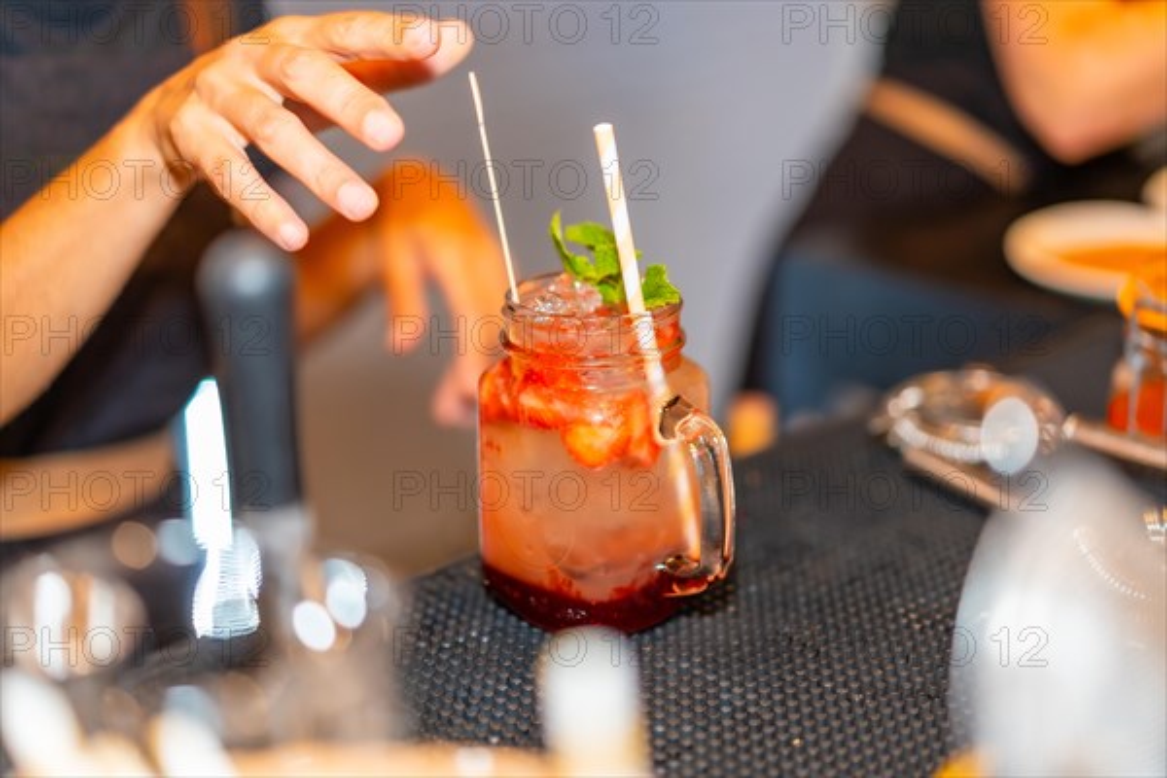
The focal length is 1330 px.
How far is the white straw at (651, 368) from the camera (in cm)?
67.3
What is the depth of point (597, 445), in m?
0.672
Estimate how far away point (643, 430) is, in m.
0.681
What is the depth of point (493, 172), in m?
0.707
